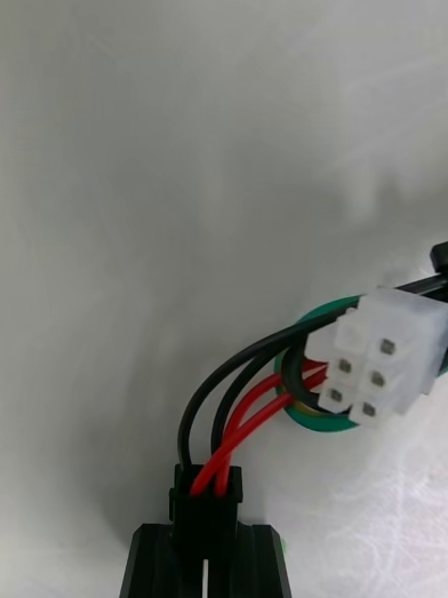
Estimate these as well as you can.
i need the depth for the white connector block seen at (384, 359)
(a) 7 centimeters
(b) 10 centimeters
(c) 15 centimeters
(d) 5 centimeters
Answer: (a)
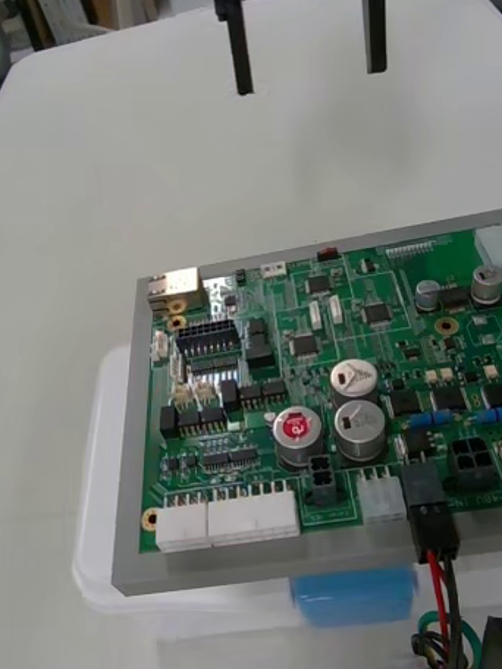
i need the depth for the board seen at (336, 398)
(a) 71 centimeters
(b) 32 centimeters
(c) 22 centimeters
(d) 48 centimeters
Answer: (c)
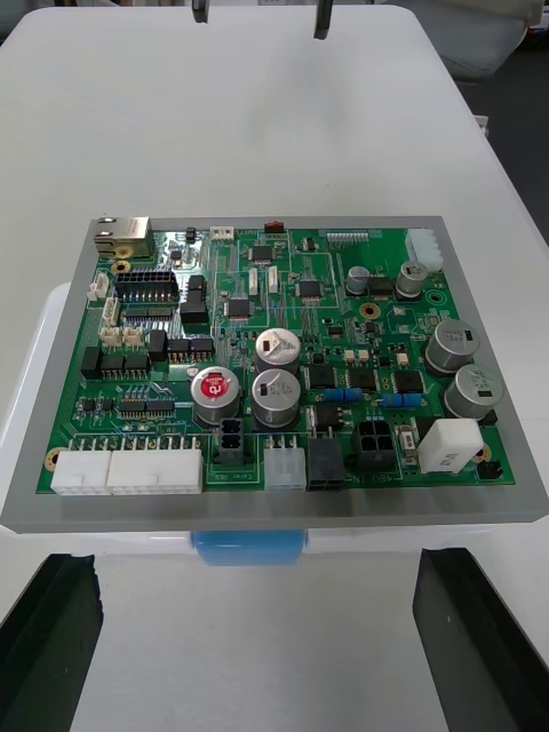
i need the depth for the board seen at (276, 367)
(a) 4 centimeters
(b) 7 centimeters
(c) 17 centimeters
(d) 11 centimeters
Answer: (c)
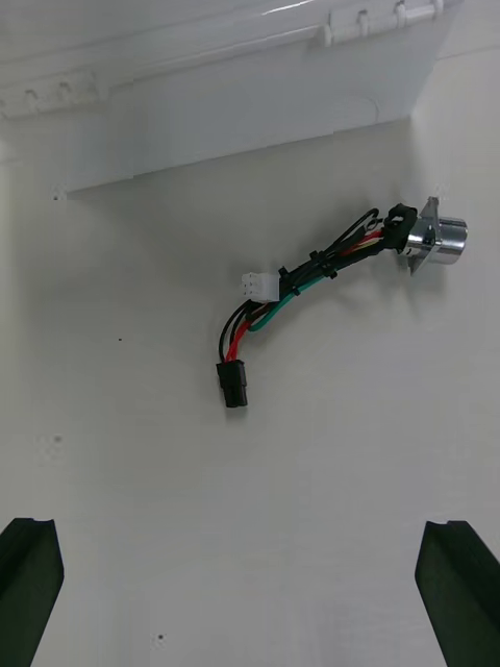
i need the depth for the black plug seen at (234, 385)
(a) 43 centimeters
(b) 80 centimeters
(c) 23 centimeters
(d) 12 centimeters
Answer: (c)
